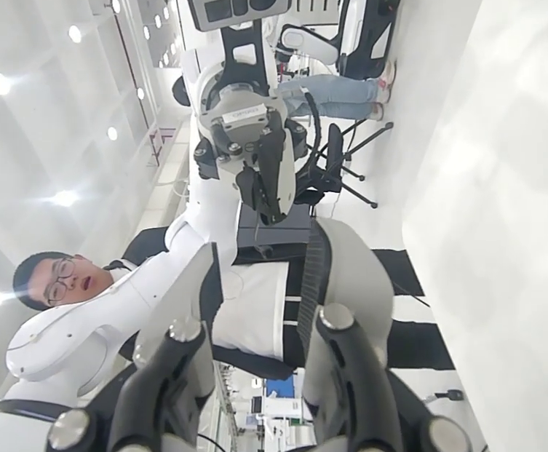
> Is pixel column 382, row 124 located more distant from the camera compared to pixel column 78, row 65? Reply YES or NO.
NO
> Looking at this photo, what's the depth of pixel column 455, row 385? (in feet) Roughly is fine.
approximately 5 ft
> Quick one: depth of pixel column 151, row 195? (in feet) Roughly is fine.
approximately 19 ft
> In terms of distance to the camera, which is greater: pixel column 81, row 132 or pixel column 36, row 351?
pixel column 81, row 132
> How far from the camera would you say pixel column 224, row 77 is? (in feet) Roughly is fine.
approximately 1 ft
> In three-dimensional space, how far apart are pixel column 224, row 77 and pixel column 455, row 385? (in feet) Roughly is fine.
approximately 6 ft
